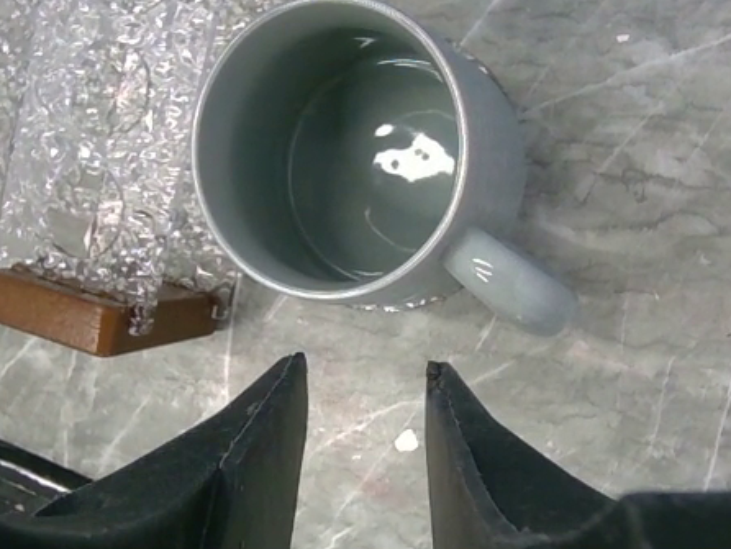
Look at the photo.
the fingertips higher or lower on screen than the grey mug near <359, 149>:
lower
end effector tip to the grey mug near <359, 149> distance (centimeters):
16.0
